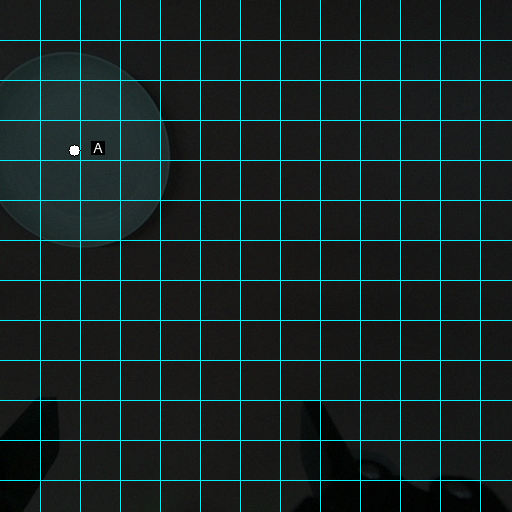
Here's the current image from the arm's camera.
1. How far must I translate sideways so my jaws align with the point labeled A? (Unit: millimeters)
153 to the left
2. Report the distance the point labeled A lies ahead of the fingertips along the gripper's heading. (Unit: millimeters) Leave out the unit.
363
